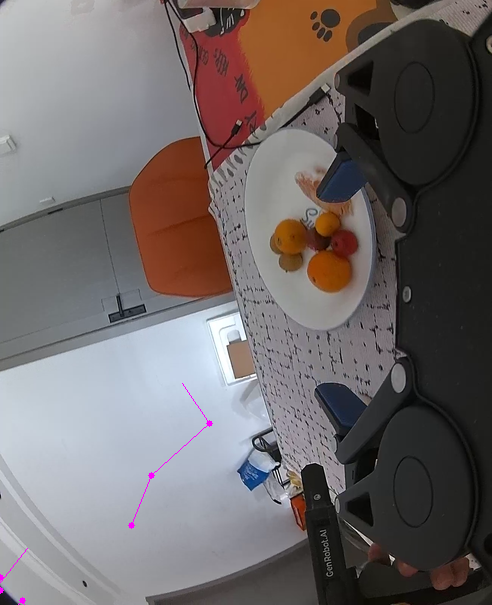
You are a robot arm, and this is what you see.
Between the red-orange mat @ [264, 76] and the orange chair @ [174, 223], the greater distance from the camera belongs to the orange chair.
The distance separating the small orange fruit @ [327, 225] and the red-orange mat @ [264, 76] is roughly 0.23 m.
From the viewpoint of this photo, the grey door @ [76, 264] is 1.45 m away.
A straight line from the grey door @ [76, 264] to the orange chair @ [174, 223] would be 1.05 m long.
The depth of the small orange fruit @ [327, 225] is 0.24 m.
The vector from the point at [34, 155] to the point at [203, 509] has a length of 2.51 m.
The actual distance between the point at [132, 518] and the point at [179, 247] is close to 2.11 m.
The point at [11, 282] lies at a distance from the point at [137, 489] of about 1.64 m.
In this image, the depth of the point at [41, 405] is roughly 1.34 m.
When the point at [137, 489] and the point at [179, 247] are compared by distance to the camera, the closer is the point at [179, 247].
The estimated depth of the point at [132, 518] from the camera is 1.51 m.
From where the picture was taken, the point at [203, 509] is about 1.73 m away.
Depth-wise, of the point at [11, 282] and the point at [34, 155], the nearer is the point at [34, 155].
